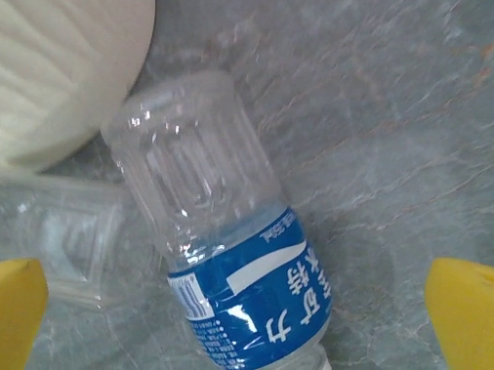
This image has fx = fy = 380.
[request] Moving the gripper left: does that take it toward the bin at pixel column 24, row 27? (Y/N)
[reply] Y.
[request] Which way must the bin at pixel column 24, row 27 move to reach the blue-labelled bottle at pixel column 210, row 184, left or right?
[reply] Right.
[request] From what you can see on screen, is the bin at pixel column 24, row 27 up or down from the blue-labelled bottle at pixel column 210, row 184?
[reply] Up.
